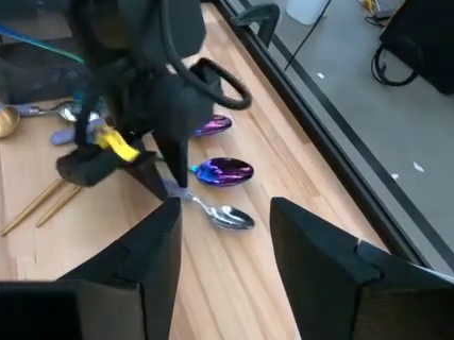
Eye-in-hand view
Q: Pushing the gold spoon at column 3, row 121 from its right side in the image, would it travel toward the middle or the edge of the photo?
A: the edge
Q: If one person said the silver spoon at column 228, row 217 is left of the gold spoon at column 3, row 121 and another said the gold spoon at column 3, row 121 is left of the silver spoon at column 228, row 217, which claim would be right, the second claim or the first claim?
A: the second claim
